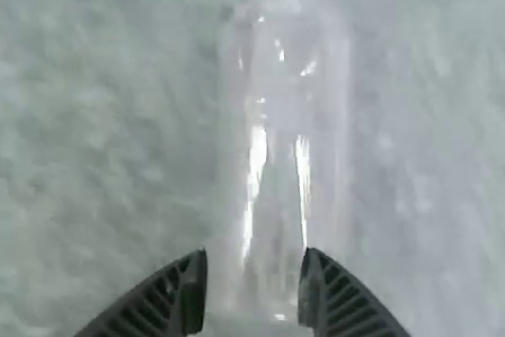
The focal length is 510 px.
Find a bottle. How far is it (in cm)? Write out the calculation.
Pixel: (283, 167)
Edges: (219, 129), (347, 134)
Size in the image = sqrt((347 - 219)^2 + (134 - 129)^2) = 128 px
Real size: about 4.7 cm
Distance = focal length * real size / size in the image = 510 * 4.7 / 128 = 18.7 cm
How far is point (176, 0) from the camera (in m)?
0.178
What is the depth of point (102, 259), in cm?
15.1
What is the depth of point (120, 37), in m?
0.168
